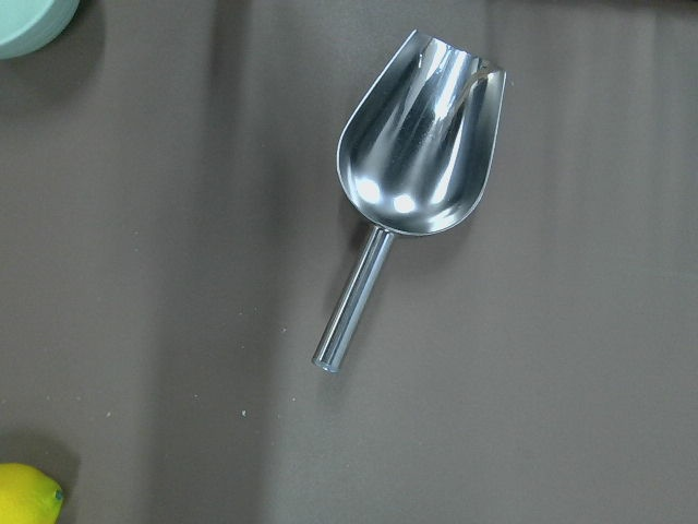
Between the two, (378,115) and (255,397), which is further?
(255,397)

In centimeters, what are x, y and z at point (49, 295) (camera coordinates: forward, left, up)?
(36.4, 21.7, -2.5)

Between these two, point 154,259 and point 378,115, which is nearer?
point 378,115

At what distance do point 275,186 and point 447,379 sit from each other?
0.186 m

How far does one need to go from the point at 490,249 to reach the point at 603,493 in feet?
0.637

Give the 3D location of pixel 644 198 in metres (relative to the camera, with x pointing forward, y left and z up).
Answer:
(0.360, -0.210, 0.045)

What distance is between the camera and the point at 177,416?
36.4 centimetres

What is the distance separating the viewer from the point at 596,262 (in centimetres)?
36.1

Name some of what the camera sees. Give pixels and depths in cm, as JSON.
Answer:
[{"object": "steel scoop", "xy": [419, 153], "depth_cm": 33.6}]

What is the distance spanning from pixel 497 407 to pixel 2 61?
1.431 ft

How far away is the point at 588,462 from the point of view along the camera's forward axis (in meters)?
0.362

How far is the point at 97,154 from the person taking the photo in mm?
363

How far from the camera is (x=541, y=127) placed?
0.360 meters

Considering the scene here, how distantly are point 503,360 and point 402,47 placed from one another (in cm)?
22.7

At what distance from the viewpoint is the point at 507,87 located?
1.183 feet

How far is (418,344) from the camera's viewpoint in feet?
1.188

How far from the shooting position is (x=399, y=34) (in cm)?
36.1
